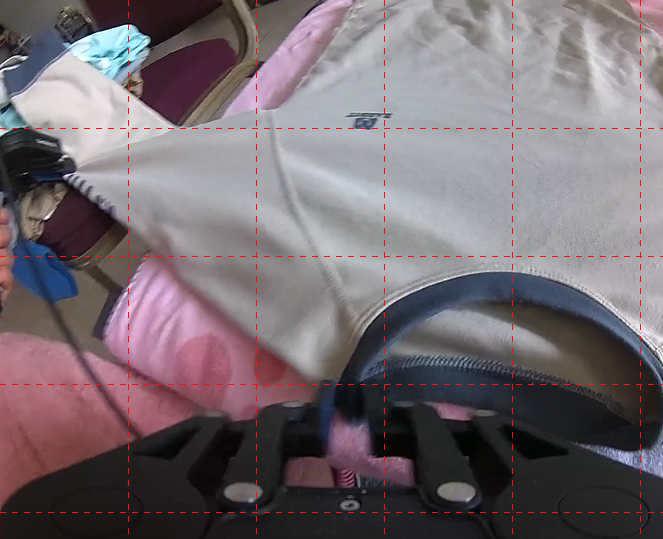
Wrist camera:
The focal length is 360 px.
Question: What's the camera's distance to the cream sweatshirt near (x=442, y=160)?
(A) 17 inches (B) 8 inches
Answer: B

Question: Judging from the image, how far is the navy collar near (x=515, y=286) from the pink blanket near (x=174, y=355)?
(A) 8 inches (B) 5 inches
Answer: A

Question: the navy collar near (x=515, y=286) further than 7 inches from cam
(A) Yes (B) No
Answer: B

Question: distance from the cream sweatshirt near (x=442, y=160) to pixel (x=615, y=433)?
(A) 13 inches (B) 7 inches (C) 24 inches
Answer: B

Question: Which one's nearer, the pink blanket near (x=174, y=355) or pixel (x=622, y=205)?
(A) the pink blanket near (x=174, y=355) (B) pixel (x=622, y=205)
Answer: B

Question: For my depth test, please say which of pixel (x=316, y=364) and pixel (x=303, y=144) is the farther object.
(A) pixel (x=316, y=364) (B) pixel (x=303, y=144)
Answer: B

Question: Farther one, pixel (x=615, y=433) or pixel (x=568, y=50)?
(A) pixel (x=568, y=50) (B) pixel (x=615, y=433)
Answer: A

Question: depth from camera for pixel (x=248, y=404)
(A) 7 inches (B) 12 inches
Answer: A

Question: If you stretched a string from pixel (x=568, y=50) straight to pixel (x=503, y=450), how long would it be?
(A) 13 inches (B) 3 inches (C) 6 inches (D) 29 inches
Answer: A

